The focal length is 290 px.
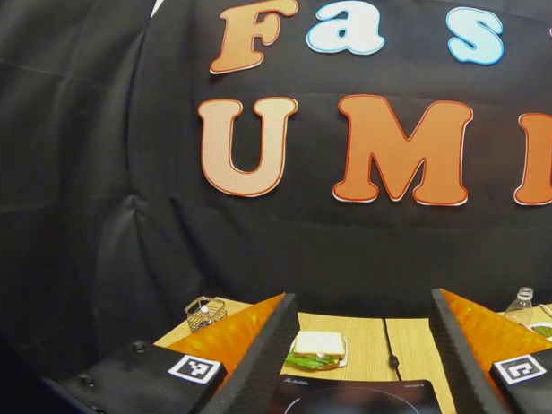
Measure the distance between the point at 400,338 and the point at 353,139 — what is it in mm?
625

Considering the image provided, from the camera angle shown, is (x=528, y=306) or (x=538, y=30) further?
(x=538, y=30)

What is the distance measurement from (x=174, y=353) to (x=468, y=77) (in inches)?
35.66

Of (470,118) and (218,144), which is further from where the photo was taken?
(218,144)

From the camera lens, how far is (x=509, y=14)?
51.1 cm

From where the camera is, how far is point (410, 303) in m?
0.748

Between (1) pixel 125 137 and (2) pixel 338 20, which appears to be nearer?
(2) pixel 338 20

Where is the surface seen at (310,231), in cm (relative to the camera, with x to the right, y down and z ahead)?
(9.7, 8.1, 82.0)

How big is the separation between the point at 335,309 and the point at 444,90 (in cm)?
81.7

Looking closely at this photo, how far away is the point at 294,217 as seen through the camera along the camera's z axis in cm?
82.6

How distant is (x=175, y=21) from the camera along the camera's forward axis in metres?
0.927

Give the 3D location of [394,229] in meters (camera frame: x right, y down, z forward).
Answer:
(0.321, 0.078, 0.739)

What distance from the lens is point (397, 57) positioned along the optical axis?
0.672m

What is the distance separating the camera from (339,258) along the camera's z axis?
805 millimetres

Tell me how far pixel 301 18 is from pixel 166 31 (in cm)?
59.0

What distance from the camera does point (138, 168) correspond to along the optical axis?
0.937m

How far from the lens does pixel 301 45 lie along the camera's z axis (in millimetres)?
775

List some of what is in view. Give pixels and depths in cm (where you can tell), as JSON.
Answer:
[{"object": "wire basket", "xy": [203, 313]}, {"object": "sandwich plate", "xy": [316, 351], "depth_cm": 56.5}]
